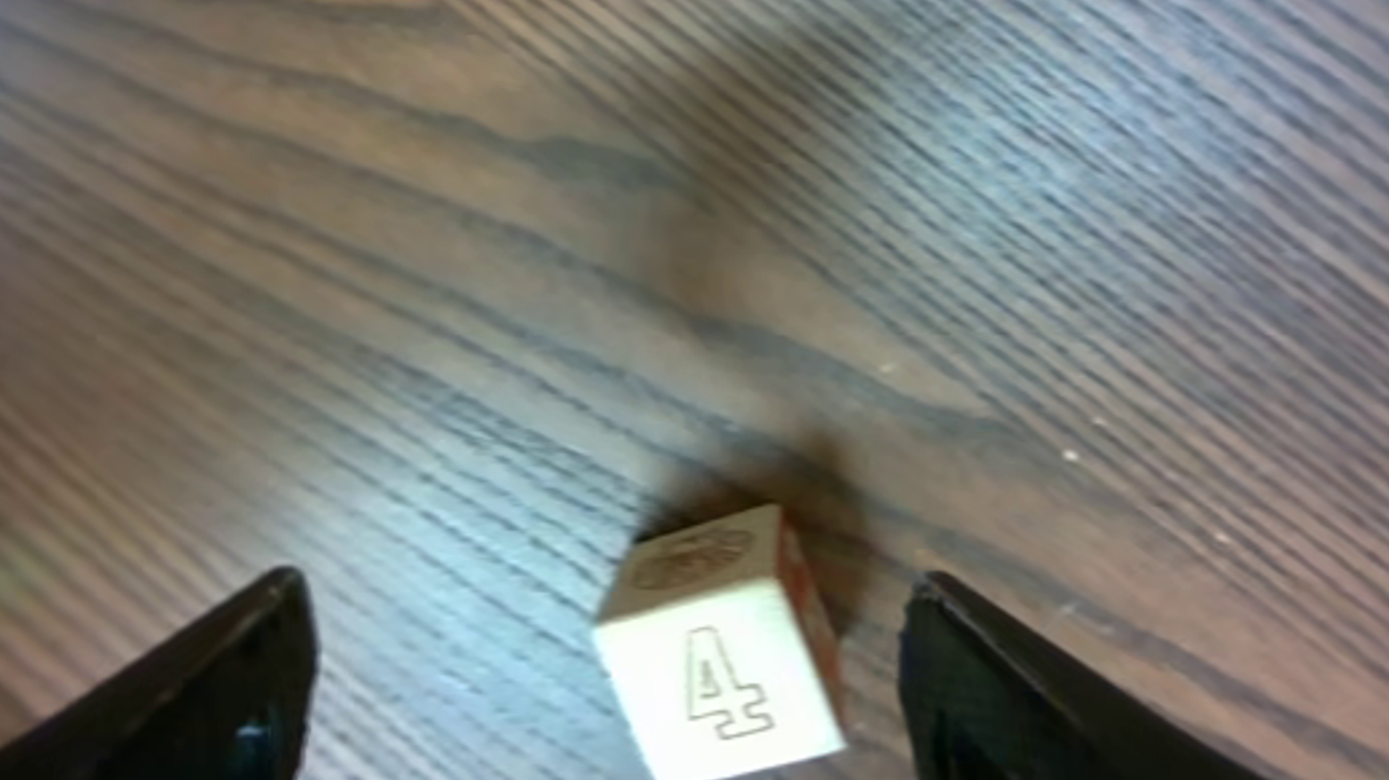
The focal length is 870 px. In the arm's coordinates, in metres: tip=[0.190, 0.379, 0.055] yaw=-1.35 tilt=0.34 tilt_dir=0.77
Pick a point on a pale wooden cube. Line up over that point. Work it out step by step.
Pale wooden cube: at (714, 639)
Spot straight below the gripper: (667, 443)
Error right in the image ≈ 0.011 m
Error up in the image ≈ -0.020 m
Image right, in the arm's axes = (cos(yaw), sin(yaw)) = (cos(-1.35), sin(-1.35)) = (0.219, -0.976)
Image up, in the arm's axes = (-sin(yaw), cos(yaw)) = (0.976, 0.219)
Move = error right × image right + error up × image up = 0.011 × (0.219, -0.976) + (-0.020) × (0.976, 0.219) = (-0.017, -0.015) m
New position = tip + move = (0.190, 0.379) + (-0.017, -0.015) = (0.173, 0.364) m
Length of the move = √((-0.017)² + (-0.015)²) = 0.023 m
Lined up before the move (within 0.02 m)? 0.023 ≥ 0.02, so no
